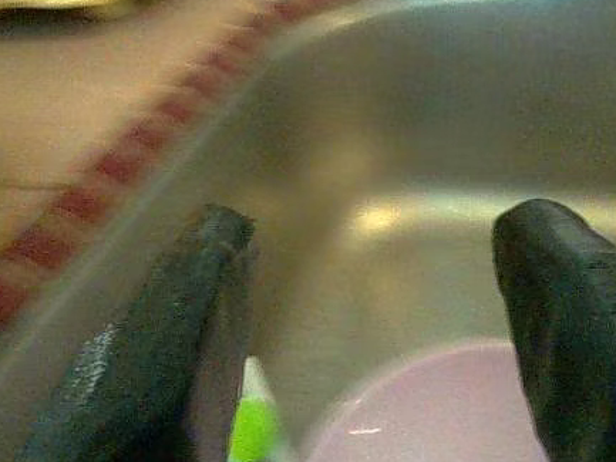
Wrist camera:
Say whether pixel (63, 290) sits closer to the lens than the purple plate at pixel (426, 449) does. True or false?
True
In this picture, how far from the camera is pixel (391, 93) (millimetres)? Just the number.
300
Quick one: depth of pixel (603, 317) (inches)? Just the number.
2.5
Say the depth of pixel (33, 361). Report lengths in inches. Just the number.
6.4
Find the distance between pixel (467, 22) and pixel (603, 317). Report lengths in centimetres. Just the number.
24.6
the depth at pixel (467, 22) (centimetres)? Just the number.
27.7
